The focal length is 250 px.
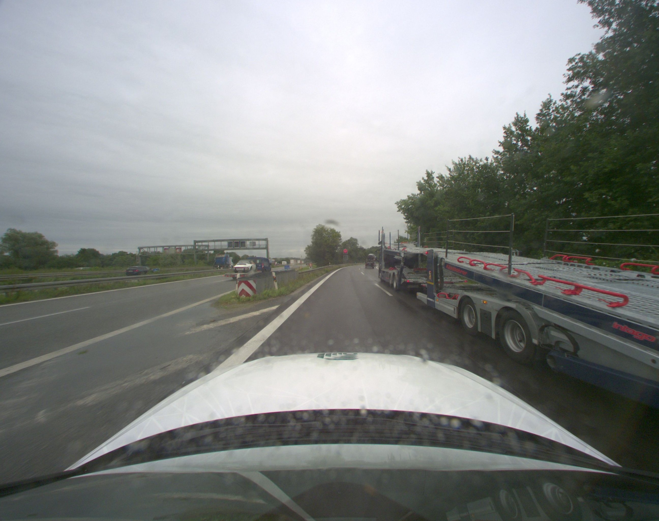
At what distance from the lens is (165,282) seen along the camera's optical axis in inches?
846

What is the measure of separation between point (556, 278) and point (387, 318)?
373cm

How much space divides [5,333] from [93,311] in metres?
2.77

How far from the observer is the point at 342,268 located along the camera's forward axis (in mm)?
53114

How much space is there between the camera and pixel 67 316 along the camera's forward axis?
761cm

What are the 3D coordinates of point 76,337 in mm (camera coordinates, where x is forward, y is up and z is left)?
(5370, -1694, 5599)

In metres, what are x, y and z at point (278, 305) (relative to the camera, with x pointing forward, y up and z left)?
(8.56, -1.58, 1.93)

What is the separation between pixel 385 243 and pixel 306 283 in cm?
586

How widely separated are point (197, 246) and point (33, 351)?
75.0 metres

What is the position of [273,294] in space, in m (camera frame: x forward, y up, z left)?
(10.59, -1.49, 2.61)

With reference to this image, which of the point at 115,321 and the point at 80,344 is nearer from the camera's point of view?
the point at 80,344

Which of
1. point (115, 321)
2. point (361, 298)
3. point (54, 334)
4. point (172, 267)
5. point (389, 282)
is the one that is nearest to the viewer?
point (54, 334)

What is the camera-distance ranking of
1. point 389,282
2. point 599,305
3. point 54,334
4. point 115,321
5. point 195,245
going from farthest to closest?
point 195,245, point 389,282, point 115,321, point 54,334, point 599,305

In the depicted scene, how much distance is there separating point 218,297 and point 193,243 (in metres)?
68.9

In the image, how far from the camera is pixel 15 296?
431 inches

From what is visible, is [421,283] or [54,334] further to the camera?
[421,283]

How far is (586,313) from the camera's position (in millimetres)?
2619

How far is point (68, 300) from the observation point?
11.1 m

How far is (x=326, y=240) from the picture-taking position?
51.6 meters

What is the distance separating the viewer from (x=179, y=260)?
5684cm

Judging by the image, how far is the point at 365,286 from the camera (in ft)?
49.9

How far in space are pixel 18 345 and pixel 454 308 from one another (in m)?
8.98

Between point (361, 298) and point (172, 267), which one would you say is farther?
point (172, 267)
